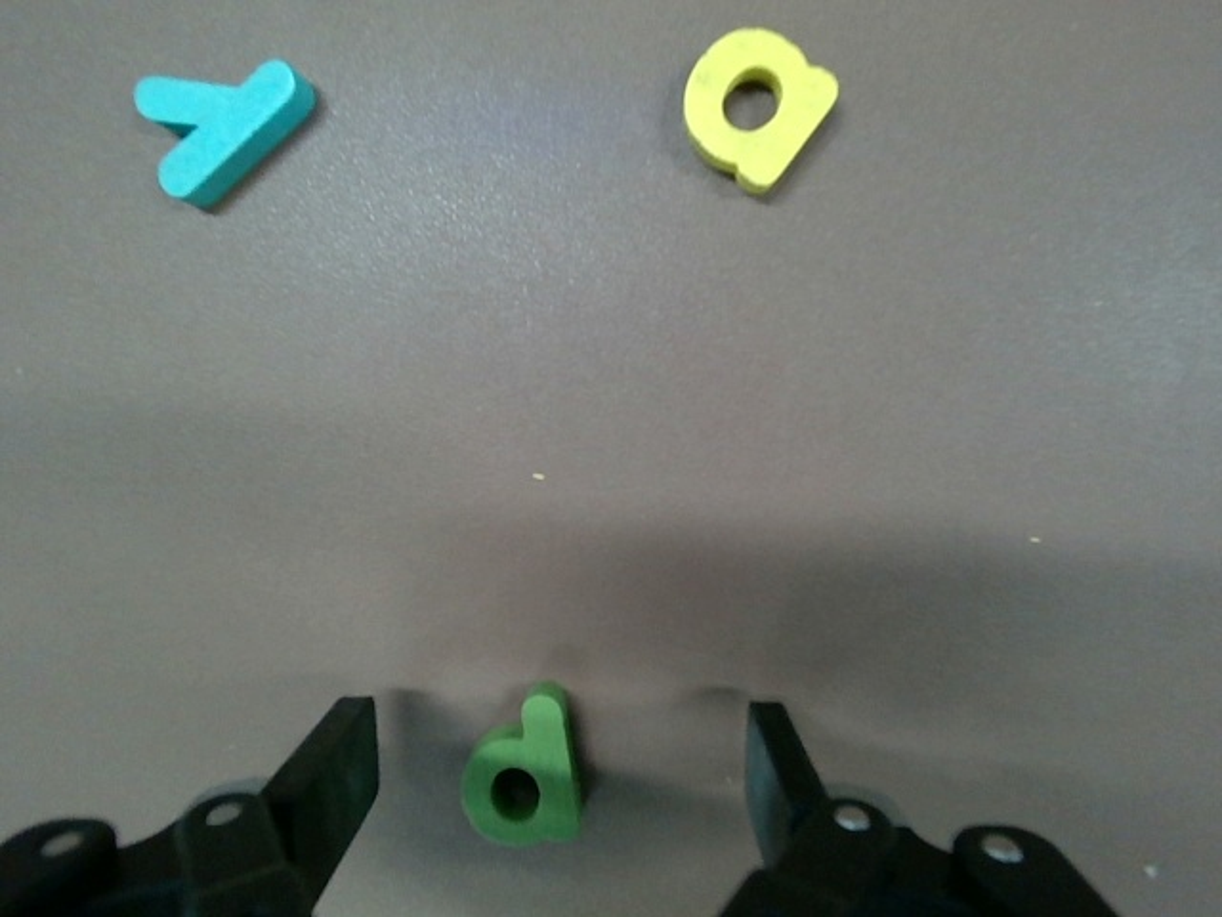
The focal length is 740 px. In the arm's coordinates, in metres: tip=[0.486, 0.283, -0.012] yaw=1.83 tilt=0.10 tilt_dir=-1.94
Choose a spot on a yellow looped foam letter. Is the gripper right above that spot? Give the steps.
Yellow looped foam letter: at (749, 56)
Going straight down, the gripper lands at: (567, 730)
Error right in the picture ~ 0.038 m
Error up in the picture ~ 0.137 m
Picture right, in the arm's axes = (cos(yaw), sin(yaw)) = (cos(1.83), sin(1.83)) = (-0.256, 0.967)
Picture up, in the arm's axes = (-sin(yaw), cos(yaw)) = (-0.967, -0.256)
Move = error right * picture right + error up * picture up = 0.038 * (-0.256, 0.967) + 0.137 * (-0.967, -0.256) = (-0.142, 0.002) m
Target = tip + move = (0.486, 0.283) + (-0.142, 0.002) = (0.344, 0.285) m
Length of the move = sqrt((-0.142)**2 + 0.002**2) = 0.142 m
Lined up (within 0.02 m)? 0.142 >= 0.02, so no
